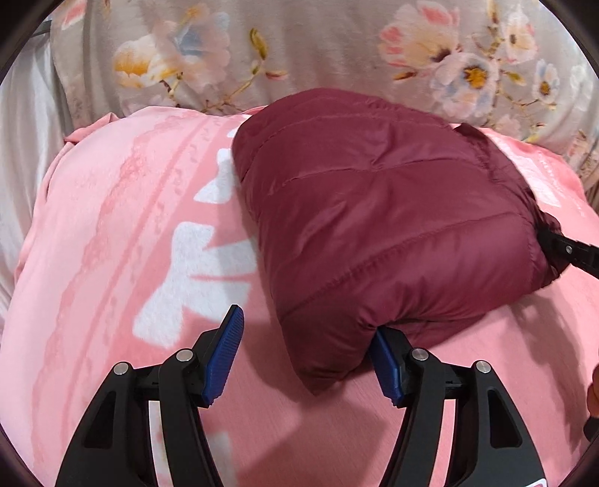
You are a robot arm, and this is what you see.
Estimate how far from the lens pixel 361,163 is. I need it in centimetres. 12.4
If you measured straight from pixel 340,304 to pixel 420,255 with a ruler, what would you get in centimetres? 3.7
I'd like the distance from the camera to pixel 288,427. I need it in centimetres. 9.8
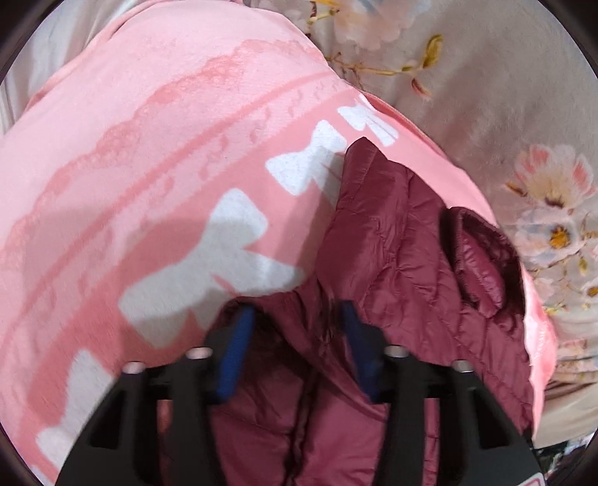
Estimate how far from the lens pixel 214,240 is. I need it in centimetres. 14.3
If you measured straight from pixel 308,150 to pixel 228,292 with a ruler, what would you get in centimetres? 15.7
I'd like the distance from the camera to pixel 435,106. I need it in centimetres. 28.4
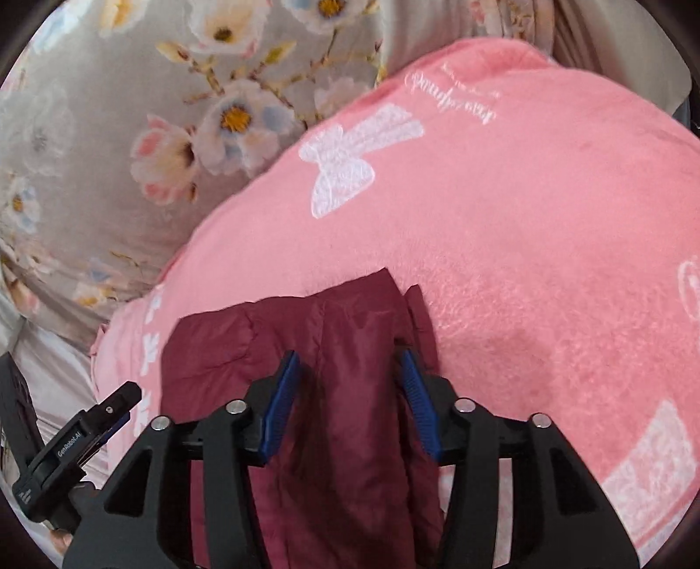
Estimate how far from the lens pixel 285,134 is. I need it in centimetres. 51.3
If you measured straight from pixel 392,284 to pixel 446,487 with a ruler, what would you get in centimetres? 15.7
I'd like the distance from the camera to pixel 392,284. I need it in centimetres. 21.3
